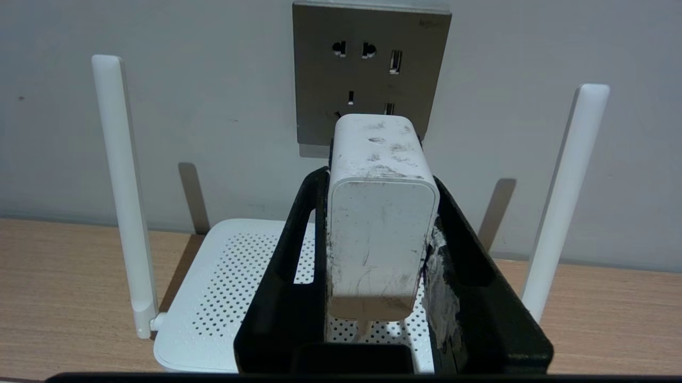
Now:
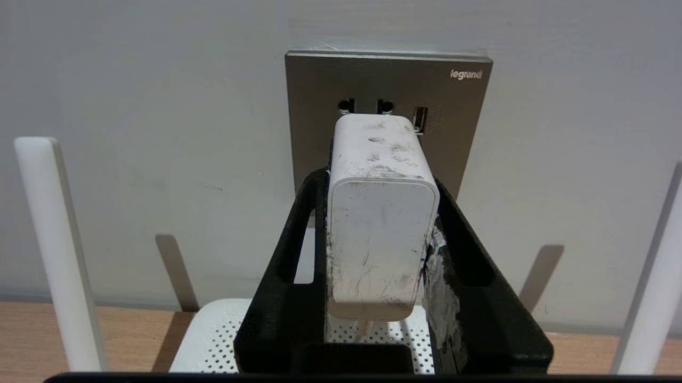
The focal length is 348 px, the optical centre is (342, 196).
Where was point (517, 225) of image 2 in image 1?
[477, 160]
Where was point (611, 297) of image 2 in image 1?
hidden
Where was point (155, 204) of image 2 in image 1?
[181, 133]
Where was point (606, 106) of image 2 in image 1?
[544, 56]
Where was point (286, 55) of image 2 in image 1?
[293, 4]
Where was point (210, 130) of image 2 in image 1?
[229, 67]
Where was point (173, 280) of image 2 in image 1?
[191, 205]
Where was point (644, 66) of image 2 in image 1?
[571, 24]
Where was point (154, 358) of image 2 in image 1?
[175, 266]
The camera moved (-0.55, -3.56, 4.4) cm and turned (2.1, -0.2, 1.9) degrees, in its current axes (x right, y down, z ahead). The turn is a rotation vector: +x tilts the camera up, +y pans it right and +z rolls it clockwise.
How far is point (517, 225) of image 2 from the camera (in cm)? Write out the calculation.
Match in image 1: (477, 160)
Lens distortion: small
Without the rotation = (477, 160) rotated by (-2.1, 0.2, -1.9) degrees = (477, 168)
Shift in y = 168 - 225 = -57 px
Pixels from centre = 168 - 196 = -28 px
Depth = (focal length * move down - pixels from centre * move ahead) / shift = (348 * (-3.56) - (-28) * 4.4) / (-57) = (-1238.88 - (-123.2)) / (-57) = -1115.68 / (-57) = 19.6 cm
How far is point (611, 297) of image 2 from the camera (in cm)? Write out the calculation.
Match in image 1: hidden, so can't triangulate
Estimated depth ~ 22.3 cm
